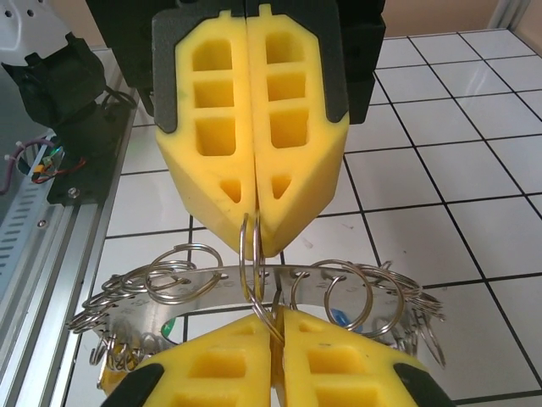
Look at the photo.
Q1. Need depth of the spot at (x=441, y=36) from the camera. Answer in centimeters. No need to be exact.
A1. Maybe 64 cm.

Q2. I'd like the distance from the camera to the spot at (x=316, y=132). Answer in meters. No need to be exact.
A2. I'd estimate 0.09 m.

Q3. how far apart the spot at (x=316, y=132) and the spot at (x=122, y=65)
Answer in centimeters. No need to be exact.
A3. Straight line: 8 cm.

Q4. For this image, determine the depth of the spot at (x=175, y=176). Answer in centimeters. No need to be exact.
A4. Somewhere near 9 cm.

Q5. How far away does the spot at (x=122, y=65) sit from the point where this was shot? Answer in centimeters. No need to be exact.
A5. 12 cm, roughly.

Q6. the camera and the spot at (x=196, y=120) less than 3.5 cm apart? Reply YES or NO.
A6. NO.

